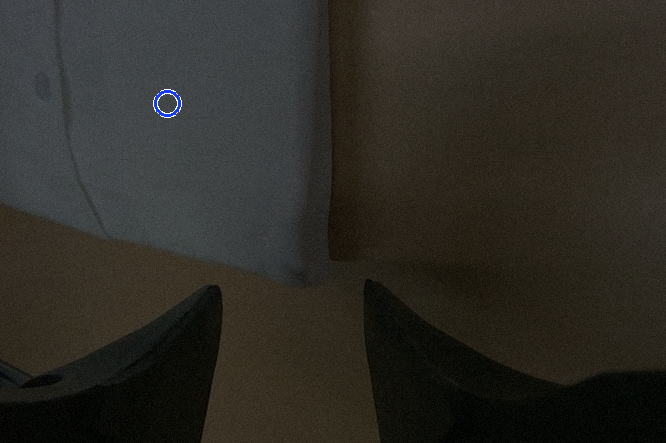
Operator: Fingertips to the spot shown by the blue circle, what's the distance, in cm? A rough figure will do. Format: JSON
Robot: {"value_cm": 9}
